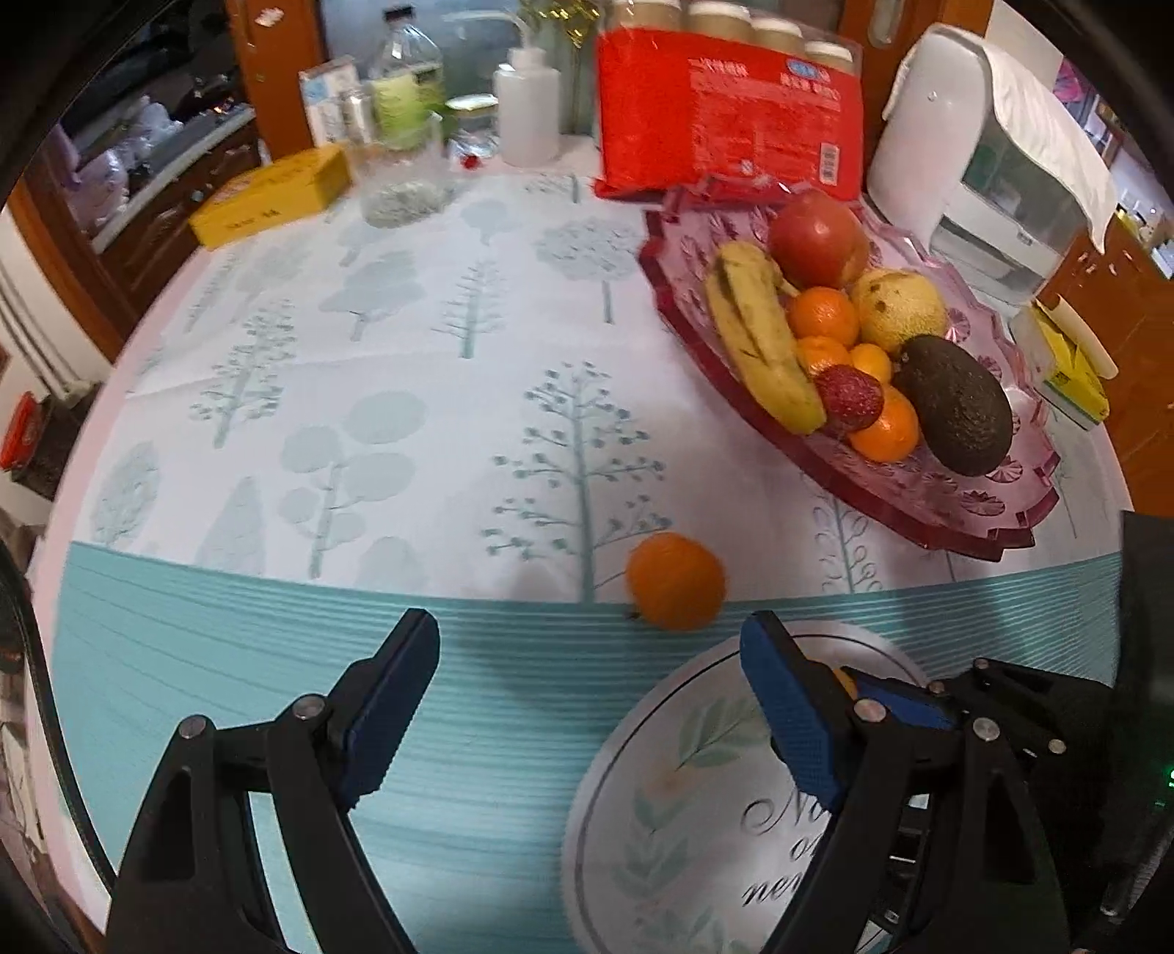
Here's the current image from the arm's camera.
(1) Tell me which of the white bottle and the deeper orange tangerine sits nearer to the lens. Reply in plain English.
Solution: Between the white bottle and the deeper orange tangerine, the lens is nearest to the deeper orange tangerine.
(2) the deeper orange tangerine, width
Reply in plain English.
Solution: To fit around the deeper orange tangerine, the fingers should spread 3.9 centimeters.
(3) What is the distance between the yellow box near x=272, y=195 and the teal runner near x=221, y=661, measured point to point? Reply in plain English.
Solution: The yellow box and the teal runner sit about 42.8 centimeters from each other.
